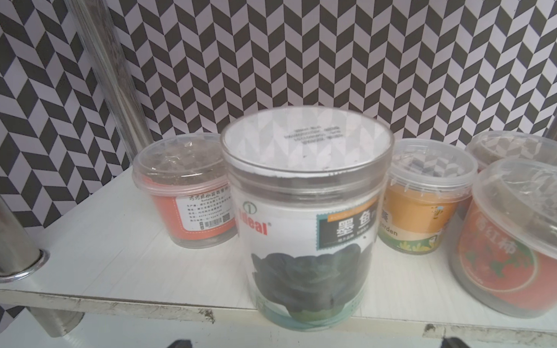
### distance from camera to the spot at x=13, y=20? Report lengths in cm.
31.5

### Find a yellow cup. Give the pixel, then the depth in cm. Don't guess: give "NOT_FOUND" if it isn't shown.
x=420, y=208, 19.7 centimeters

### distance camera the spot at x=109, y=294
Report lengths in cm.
23.7

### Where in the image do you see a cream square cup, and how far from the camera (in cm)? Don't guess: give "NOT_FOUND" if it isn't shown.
NOT_FOUND

